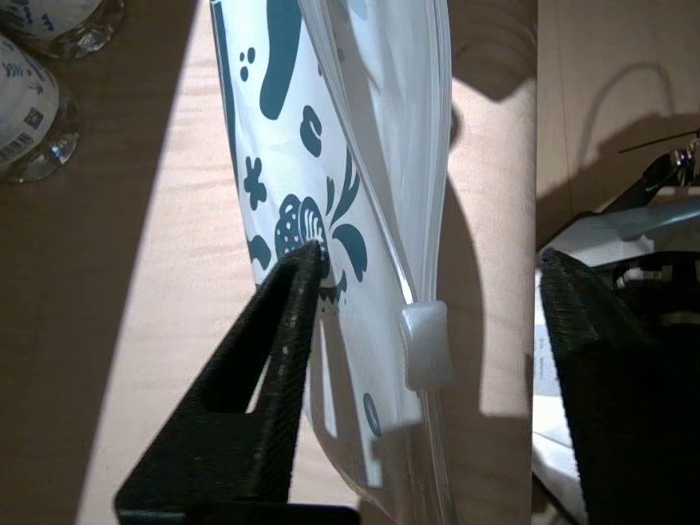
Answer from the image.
[INFO] more distant: pixel (453, 233) or pixel (154, 215): pixel (154, 215)
[INFO] depth reading for pixel (607, 245) (mm): 728
[INFO] pixel (482, 427) observed depth (mm): 226
[INFO] 3D dist pixel (3, 128) to pixel (186, 23) (mm): 124
[INFO] distant one of pixel (186, 23), pixel (3, 128): pixel (186, 23)
[INFO] est. distance pixel (45, 214) to pixel (482, 427) (mm): 270
[INFO] camera range to pixel (45, 214) (mm): 314
